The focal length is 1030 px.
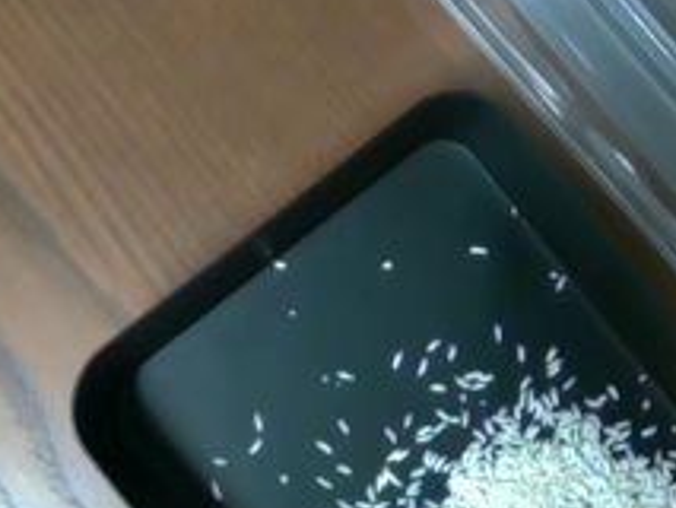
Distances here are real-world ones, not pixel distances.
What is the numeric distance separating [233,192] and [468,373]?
0.373 feet

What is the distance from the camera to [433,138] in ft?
1.322

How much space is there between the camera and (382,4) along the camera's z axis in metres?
0.409

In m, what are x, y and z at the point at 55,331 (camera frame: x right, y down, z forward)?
(-0.105, 0.029, 0.391)

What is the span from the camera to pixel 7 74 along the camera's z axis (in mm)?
399

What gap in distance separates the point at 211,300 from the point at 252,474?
0.067 m

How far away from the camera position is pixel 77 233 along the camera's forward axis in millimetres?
395

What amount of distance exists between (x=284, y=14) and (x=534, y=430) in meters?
0.189

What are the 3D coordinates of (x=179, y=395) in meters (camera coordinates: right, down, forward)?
(-0.059, 0.053, 0.388)

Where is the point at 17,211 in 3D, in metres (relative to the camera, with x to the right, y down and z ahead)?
(-0.120, -0.016, 0.394)

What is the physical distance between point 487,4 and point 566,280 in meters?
0.115

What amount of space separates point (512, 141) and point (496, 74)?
0.028m

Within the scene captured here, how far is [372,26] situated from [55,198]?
139 mm

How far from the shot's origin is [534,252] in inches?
15.78

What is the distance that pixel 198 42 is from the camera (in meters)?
0.404

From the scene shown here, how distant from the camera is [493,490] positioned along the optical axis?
1.279 feet

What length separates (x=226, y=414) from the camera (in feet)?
1.274

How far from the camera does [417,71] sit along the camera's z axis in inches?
16.03
